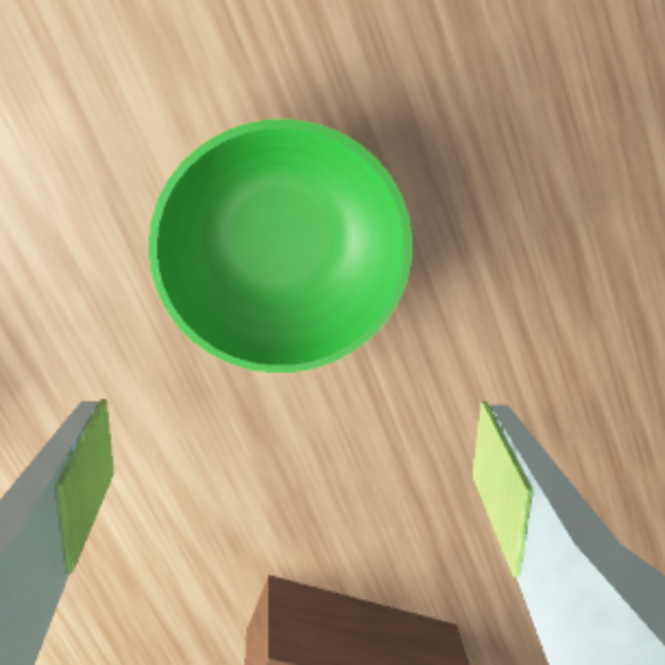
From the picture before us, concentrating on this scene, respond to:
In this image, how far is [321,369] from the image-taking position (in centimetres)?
26.5

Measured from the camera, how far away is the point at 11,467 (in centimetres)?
27.0

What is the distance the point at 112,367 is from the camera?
256 mm

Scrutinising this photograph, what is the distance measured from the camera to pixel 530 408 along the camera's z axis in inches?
11.06

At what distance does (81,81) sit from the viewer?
0.211 metres

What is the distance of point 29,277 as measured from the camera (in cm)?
23.8
